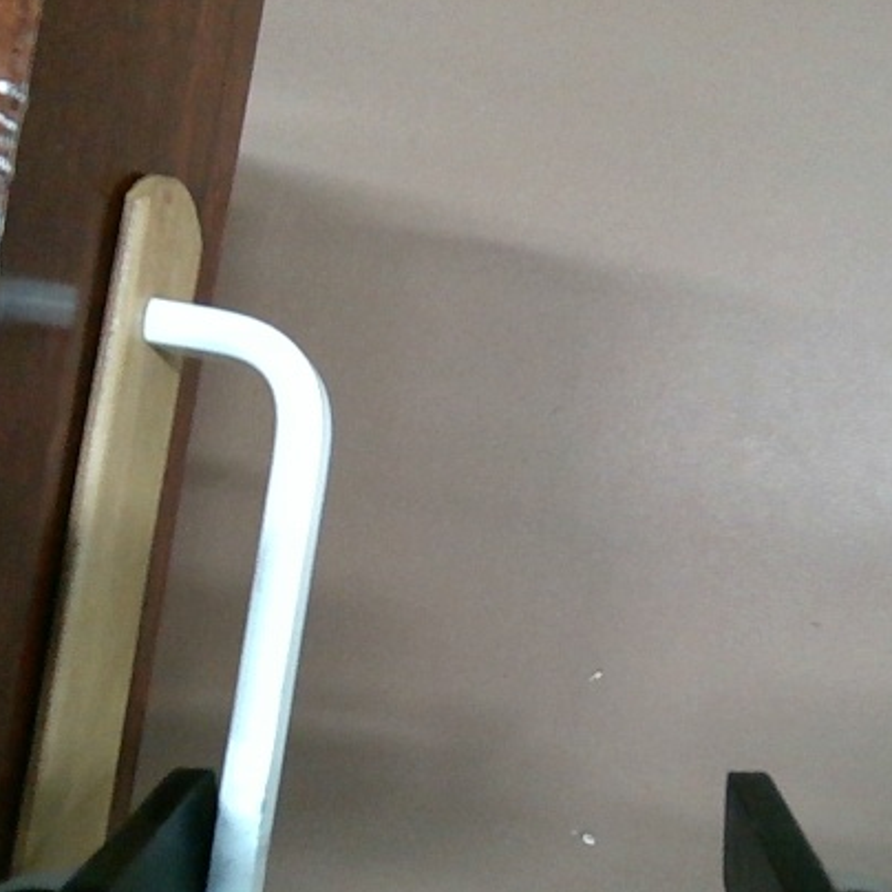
Quick sanity check: is the white handle at (268, 617) closer than 2 centimetres to the end effector tips? True or false?
false
